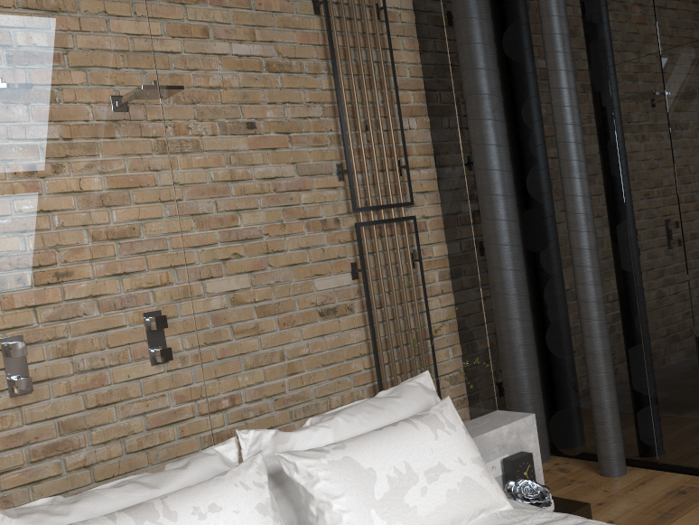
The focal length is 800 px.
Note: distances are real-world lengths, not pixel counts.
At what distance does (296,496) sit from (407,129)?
161 cm

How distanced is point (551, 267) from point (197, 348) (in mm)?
2328

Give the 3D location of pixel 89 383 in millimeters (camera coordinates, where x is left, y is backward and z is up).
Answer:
(790, -2439, -368)

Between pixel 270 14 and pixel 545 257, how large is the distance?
214 cm

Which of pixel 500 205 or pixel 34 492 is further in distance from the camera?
pixel 500 205

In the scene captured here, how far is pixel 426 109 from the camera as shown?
135 inches

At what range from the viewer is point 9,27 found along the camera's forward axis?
237 centimetres

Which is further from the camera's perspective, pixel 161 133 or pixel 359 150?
pixel 359 150

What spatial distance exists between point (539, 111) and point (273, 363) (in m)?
2.24

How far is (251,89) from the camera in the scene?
288 centimetres

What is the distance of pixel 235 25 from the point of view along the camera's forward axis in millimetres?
2855

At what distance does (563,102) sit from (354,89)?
1.23 m

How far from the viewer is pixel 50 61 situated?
2.44 m

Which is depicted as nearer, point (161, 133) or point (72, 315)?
point (72, 315)

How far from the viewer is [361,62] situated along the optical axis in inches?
126

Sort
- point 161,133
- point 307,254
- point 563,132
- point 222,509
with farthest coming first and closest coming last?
1. point 563,132
2. point 307,254
3. point 161,133
4. point 222,509

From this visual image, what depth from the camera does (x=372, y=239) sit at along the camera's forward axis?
3181 mm

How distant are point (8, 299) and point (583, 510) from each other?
2190 millimetres

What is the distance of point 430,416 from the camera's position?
8.72 feet

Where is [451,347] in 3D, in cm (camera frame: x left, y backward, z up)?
(-43, -341, -36)

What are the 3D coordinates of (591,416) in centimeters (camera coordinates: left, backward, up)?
(-129, -426, -82)

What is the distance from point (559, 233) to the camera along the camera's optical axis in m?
4.27

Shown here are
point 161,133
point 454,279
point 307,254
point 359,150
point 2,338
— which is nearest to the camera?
point 2,338
